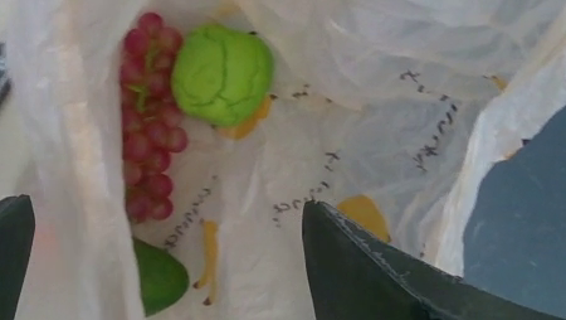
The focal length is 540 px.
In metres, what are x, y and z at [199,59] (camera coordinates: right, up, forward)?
(-0.054, 0.063, 0.336)

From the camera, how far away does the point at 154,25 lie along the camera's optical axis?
361 mm

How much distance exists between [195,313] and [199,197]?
3.65 inches

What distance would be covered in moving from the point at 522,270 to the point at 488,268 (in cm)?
3.9

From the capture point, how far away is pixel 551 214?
21.54 inches

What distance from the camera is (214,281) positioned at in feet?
1.40

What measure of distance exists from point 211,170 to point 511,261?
0.979 feet

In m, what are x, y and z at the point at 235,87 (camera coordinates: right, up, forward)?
(-0.031, 0.046, 0.339)

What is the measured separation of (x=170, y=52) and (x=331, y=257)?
0.888 ft

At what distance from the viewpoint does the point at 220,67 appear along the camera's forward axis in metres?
0.34

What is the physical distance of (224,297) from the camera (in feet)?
1.42

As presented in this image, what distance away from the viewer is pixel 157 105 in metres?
0.37

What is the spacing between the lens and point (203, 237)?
0.42 metres

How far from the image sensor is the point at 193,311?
42.6cm

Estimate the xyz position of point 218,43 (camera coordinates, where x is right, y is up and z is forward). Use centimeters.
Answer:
(-4.2, 7.4, 33.7)

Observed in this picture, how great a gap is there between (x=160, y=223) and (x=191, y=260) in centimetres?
3.9

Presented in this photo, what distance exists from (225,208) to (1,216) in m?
0.30

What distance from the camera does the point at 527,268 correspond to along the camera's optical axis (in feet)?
1.79
